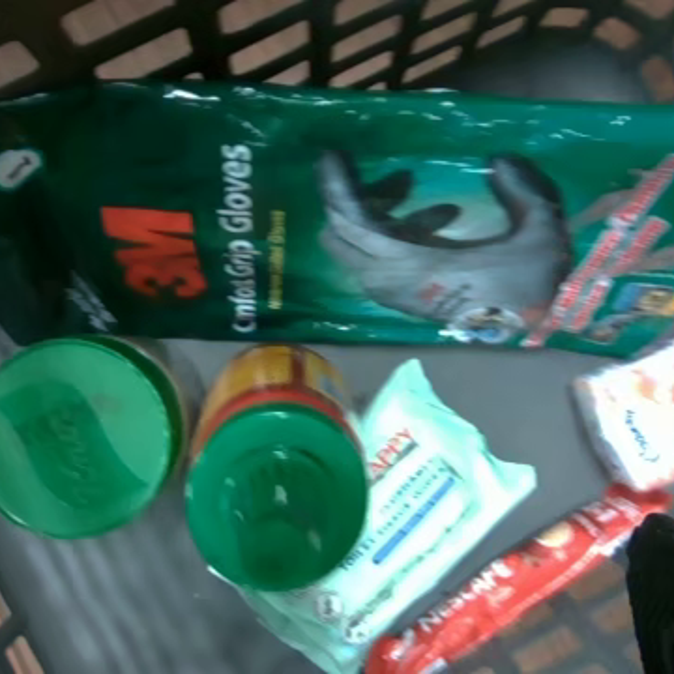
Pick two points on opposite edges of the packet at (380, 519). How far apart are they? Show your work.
Actual span ≈ 12.5 cm
Opposite edges: (275, 632), (468, 425)
Apparent span = √((468 − 275)² + (632 − 425)²) = 283 px
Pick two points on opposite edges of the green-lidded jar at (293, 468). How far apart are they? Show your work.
Actual span ≈ 4.1 cm
Opposite edges: (191, 468), (364, 468)
Apparent span = 364 − 191 = 173 px
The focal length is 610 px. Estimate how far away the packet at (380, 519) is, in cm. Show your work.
Depth = focal length × actual span ÷ apparent span = 610 × 12.5 ÷ 283 = 26.9 cm
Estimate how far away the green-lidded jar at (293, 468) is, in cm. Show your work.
Depth = focal length × actual span ÷ apparent span = 610 × 4.1 ÷ 173 = 14.5 cm
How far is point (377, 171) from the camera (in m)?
0.177
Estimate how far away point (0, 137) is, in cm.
16.1
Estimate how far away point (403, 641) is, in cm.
26.1
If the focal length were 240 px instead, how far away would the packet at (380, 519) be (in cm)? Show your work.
Depth = focal length × actual span ÷ apparent span = 240 × 12.5 ÷ 283 = 10.6 cm
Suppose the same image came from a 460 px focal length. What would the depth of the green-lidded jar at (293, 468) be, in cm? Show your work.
Depth = focal length × actual span ÷ apparent span = 460 × 4.1 ÷ 173 = 10.9 cm
